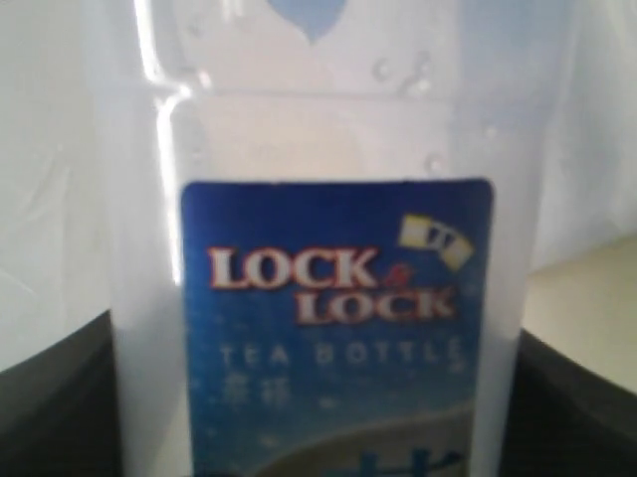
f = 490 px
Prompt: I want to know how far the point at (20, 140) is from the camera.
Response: 43.9cm

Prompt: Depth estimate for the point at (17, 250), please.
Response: 41.7cm

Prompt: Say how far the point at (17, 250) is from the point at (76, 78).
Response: 17.0cm

